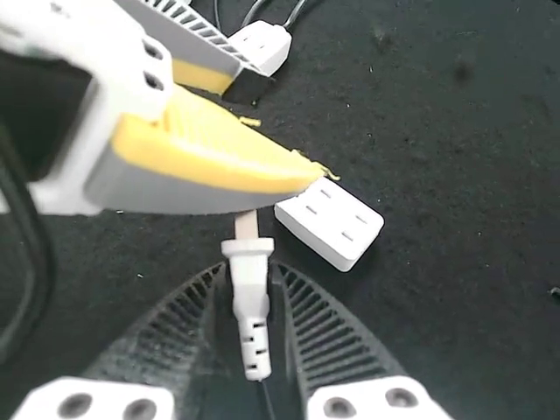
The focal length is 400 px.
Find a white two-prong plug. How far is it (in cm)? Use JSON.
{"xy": [248, 297], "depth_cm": 11.7}
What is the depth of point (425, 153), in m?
0.231
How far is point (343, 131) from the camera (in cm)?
23.2
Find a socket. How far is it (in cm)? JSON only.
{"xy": [332, 223], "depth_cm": 18.6}
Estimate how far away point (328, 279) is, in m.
0.191
